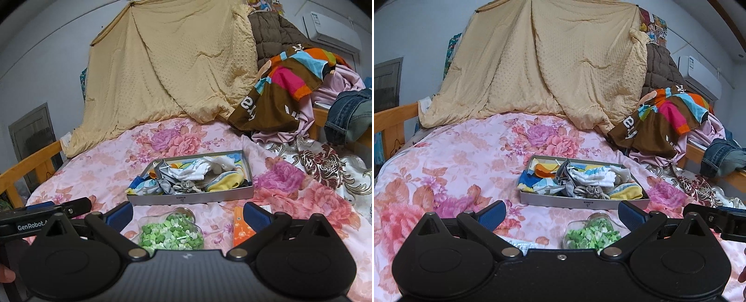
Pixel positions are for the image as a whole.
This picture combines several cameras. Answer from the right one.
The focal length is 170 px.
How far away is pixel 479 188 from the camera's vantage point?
365 mm

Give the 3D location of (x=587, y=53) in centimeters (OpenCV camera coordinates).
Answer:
(16.3, -69.8, 97.6)

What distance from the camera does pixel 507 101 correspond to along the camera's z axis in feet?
2.476

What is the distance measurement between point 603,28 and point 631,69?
0.517 m

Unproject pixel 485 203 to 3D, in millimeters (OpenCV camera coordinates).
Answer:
(-169, 96, 353)

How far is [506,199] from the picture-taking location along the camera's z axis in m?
0.399

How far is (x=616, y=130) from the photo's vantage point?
29.52 inches

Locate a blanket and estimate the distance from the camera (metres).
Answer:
(551,69), 0.894 metres

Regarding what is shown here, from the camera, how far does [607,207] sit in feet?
1.407

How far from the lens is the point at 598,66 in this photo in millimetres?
975

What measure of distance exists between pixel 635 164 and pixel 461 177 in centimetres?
59.4

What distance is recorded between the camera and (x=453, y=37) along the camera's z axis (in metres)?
0.851

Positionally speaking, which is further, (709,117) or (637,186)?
(709,117)

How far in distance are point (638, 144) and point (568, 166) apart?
384mm

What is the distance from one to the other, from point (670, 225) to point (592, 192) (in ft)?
1.158

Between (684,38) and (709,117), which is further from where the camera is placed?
(684,38)

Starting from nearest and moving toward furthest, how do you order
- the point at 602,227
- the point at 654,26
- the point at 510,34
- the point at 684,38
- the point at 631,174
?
the point at 602,227 < the point at 631,174 < the point at 510,34 < the point at 654,26 < the point at 684,38

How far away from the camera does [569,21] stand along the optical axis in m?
0.936
